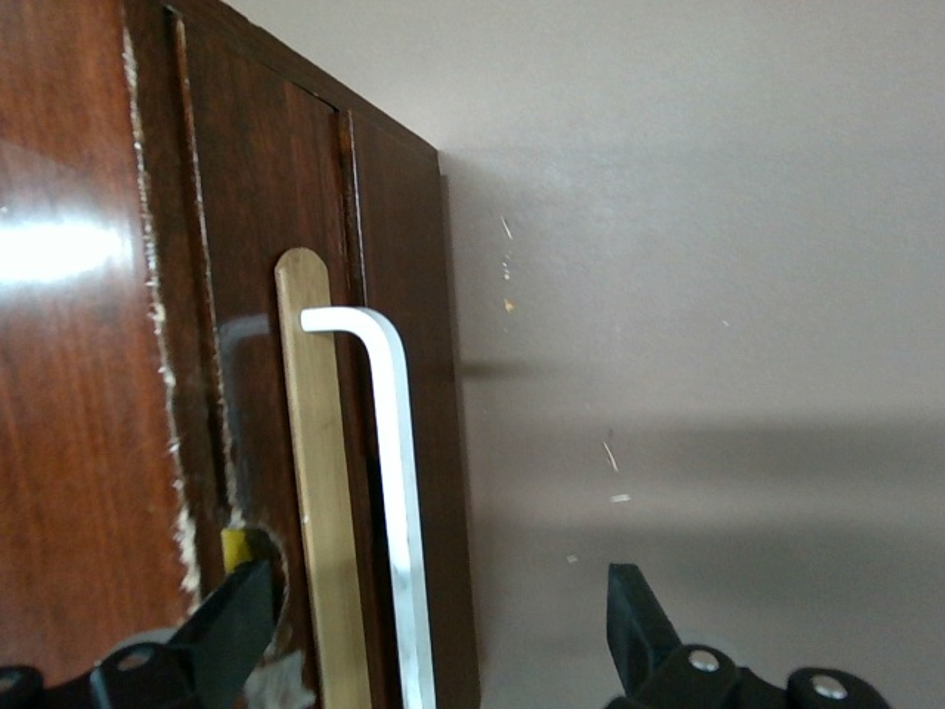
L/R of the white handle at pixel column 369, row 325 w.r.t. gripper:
left
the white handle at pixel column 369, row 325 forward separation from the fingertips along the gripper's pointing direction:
0.025 m
